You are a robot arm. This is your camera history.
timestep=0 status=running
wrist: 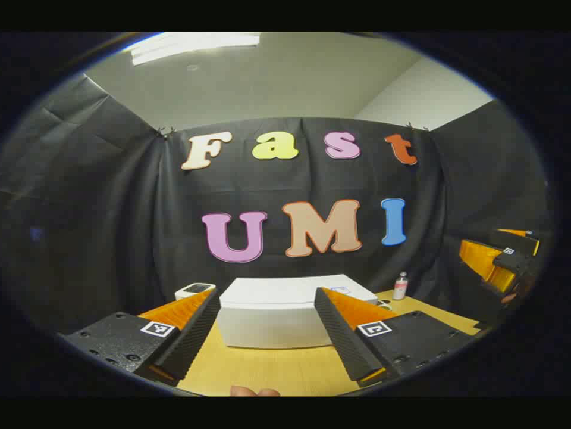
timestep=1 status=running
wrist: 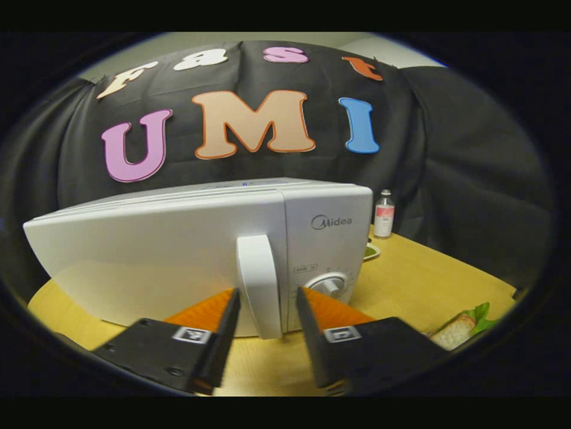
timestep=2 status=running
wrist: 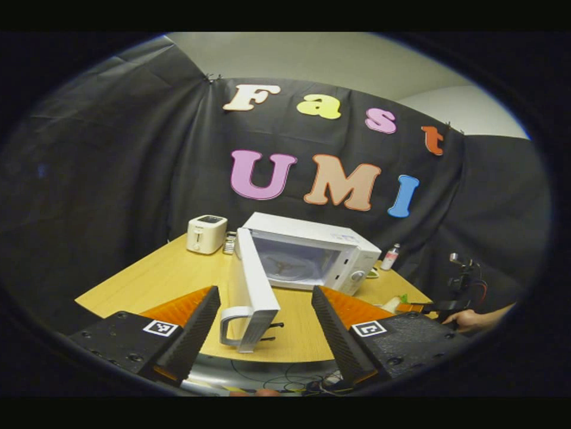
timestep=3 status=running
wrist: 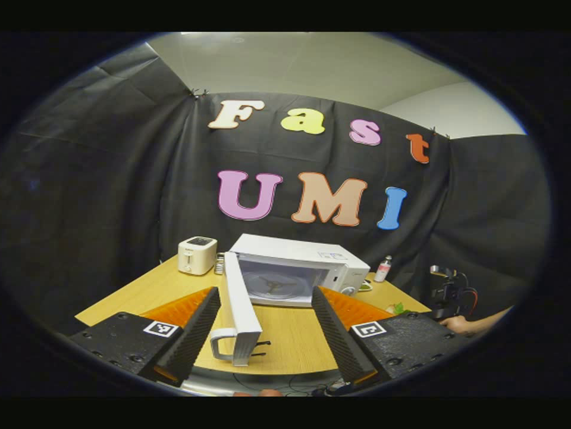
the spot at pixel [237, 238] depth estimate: 88.3 centimetres
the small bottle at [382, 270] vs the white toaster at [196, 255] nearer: The white toaster
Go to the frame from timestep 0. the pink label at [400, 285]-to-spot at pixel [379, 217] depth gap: 18.8 centimetres
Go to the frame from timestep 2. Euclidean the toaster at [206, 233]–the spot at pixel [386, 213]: 86.9 centimetres
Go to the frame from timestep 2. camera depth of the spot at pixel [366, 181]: 86.4 centimetres
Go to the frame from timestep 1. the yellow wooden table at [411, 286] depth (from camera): 29.3 centimetres
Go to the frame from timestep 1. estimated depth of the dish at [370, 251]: 45.2 centimetres
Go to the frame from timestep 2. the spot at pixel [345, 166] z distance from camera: 84.2 centimetres
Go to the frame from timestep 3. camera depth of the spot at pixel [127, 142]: 53.7 centimetres
